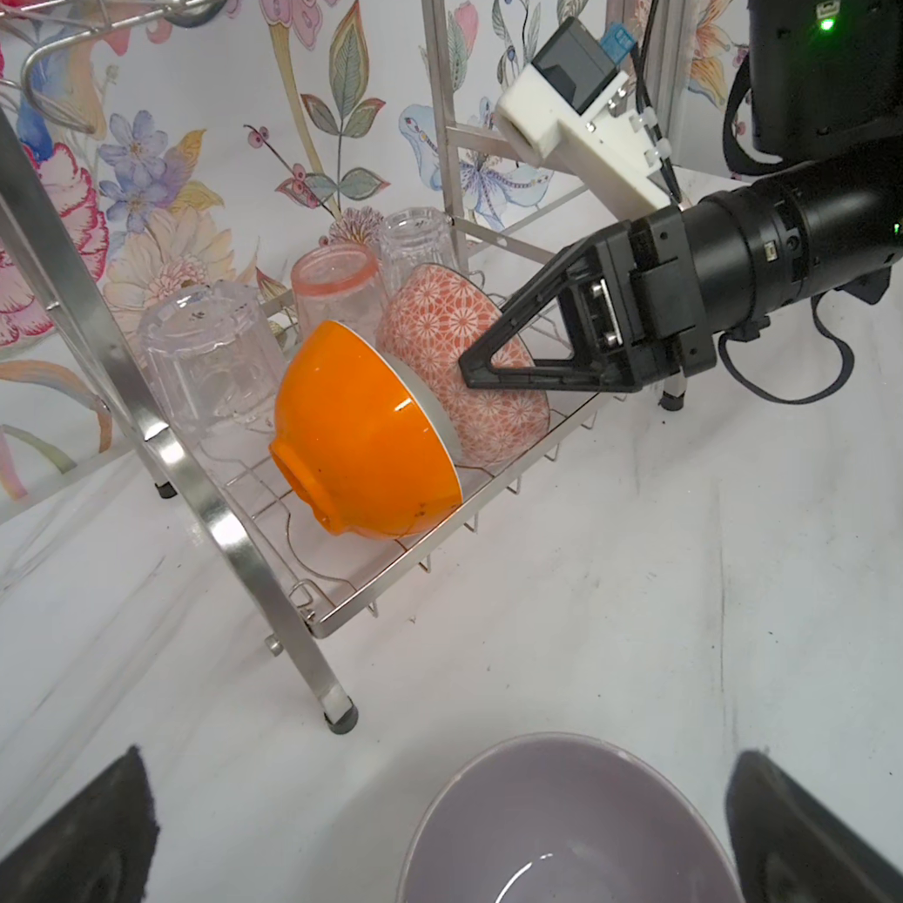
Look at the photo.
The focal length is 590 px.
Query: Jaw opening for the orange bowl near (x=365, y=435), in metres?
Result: Probably around 0.069 m.
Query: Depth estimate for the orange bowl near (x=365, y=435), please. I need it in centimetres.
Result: 26.2 cm.
